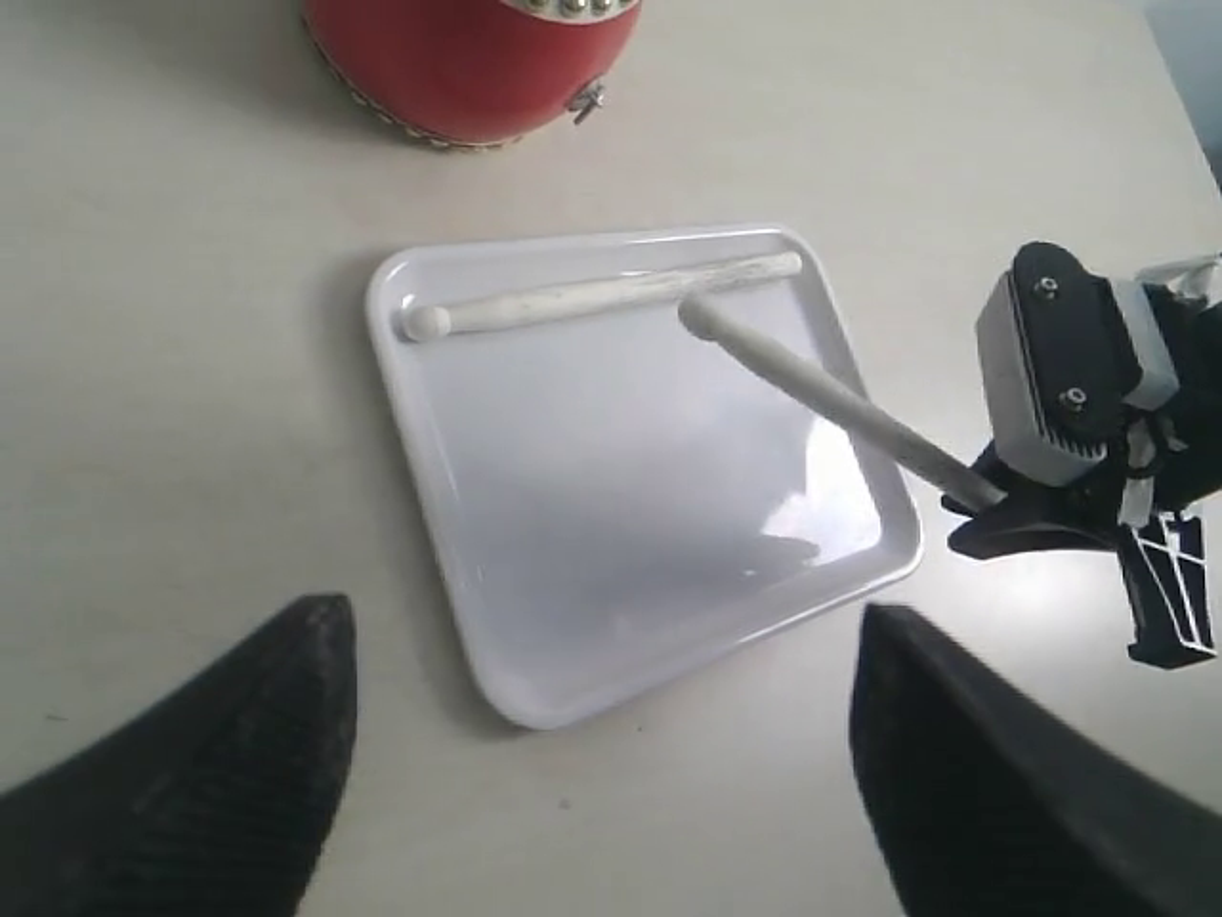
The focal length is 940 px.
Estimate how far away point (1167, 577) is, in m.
0.29
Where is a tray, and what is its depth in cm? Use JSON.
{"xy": [638, 511], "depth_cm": 40.7}
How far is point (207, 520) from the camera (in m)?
0.32
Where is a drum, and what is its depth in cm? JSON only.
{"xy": [464, 71], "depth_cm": 35.9}
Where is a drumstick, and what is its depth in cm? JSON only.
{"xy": [548, 304], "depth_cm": 40.9}
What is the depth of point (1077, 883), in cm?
6.9
